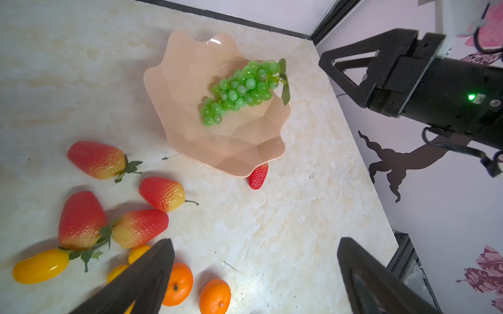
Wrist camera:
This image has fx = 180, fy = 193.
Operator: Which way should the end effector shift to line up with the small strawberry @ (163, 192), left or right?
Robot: left
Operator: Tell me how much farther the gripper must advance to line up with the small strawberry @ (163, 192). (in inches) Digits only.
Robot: 4.8
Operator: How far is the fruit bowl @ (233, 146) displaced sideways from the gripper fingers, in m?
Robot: left 0.036
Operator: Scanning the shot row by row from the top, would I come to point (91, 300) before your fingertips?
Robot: no
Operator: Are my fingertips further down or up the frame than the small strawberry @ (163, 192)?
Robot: down
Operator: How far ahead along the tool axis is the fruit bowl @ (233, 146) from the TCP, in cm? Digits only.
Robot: 23.3
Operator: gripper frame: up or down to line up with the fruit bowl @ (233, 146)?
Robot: down
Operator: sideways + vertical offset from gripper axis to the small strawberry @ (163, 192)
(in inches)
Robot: left 4.7, then down 2.5
